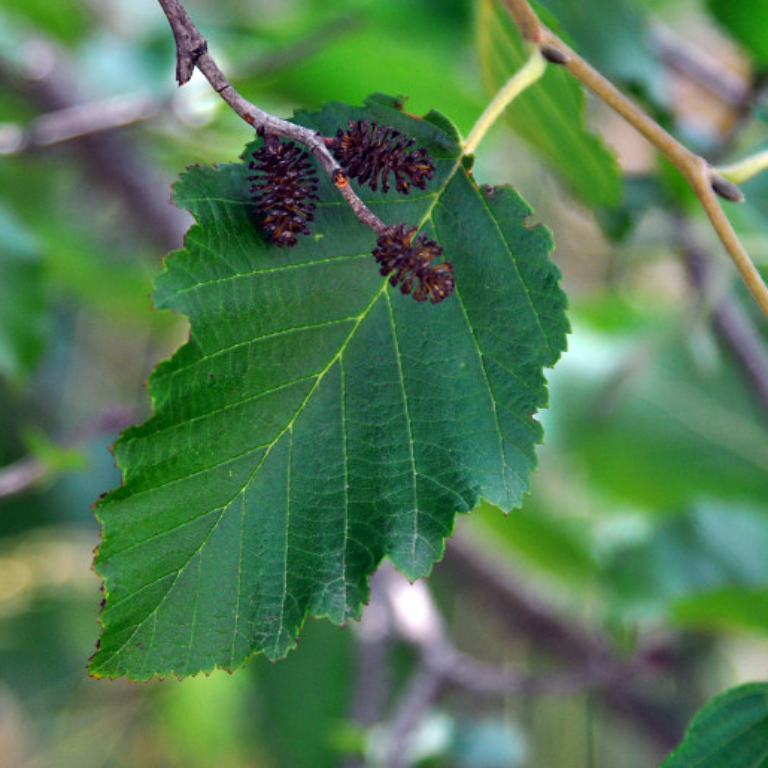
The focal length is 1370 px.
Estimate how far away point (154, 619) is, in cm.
18.3
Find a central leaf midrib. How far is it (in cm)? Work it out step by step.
Pixel: (291, 421)
Edge pixels: (121, 649), (461, 157)
Size in pixels = √((461 − 121)² + (649 − 157)²) = 598 px
Actual size ≈ 8.4 cm
Depth = focal length × actual size ÷ size in pixels = 1370 × 8.4 ÷ 598 = 19.2 cm
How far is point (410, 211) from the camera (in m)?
0.195
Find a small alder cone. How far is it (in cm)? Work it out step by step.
Pixel: (282, 191)
Edge pixels: (276, 139), (288, 246)
Size in pixels = √((288 − 276)² + (246 − 139)²) = 108 px
Actual size ≈ 1.5 cm
Depth = focal length × actual size ÷ size in pixels = 1370 × 1.5 ÷ 108 = 19.0 cm
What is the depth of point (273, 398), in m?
0.189
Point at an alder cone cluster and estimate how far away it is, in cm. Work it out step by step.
Pixel: (370, 169)
Edge pixels: (260, 148), (454, 270)
Size in pixels = √((454 − 260)² + (270 − 148)²) = 229 px
Actual size ≈ 3.1 cm
Depth = focal length × actual size ÷ size in pixels = 1370 × 3.1 ÷ 229 = 18.5 cm
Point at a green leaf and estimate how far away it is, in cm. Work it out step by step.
Pixel: (319, 413)
Edge pixels: (118, 673), (489, 190)
Size in pixels = √((489 − 118)² + (673 − 190)²) = 609 px
Actual size ≈ 8.4 cm
Depth = focal length × actual size ÷ size in pixels = 1370 × 8.4 ÷ 609 = 18.9 cm
